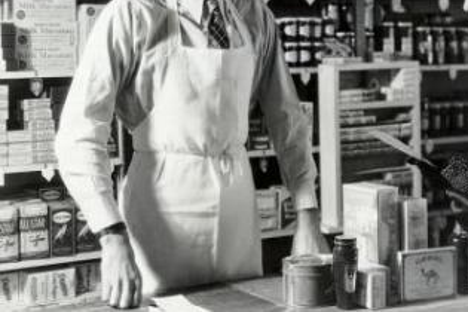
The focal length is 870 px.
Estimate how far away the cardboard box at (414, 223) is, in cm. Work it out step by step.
Opposite edges: (414, 197), (413, 249)
Actual size ≈ 13.1 cm
Size in the image = √((414 − 413)² + (249 − 197)²) = 52 px
Depth = focal length × actual size ÷ size in the image = 870 × 13.1 ÷ 52 = 219.2 cm
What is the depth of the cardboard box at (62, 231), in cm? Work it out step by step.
Opposite edges: (61, 200), (63, 255)
Actual size ≈ 28.9 cm
Size in the image = √((63 − 61)² + (255 − 200)²) = 55 px
Depth = focal length × actual size ÷ size in the image = 870 × 28.9 ÷ 55 = 457.1 cm
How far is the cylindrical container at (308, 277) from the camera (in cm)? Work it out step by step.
Opposite edges: (308, 255), (308, 308)
Actual size ≈ 12.6 cm
Size in the image = 308 − 255 = 53 px
Depth = focal length × actual size ÷ size in the image = 870 × 12.6 ÷ 53 = 206.8 cm
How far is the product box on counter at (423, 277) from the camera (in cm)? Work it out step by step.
Opposite edges: (398, 273), (456, 273)
Actual size ≈ 14.6 cm
Size in the image = 456 − 398 = 58 px
Depth = focal length × actual size ÷ size in the image = 870 × 14.6 ÷ 58 = 219.0 cm
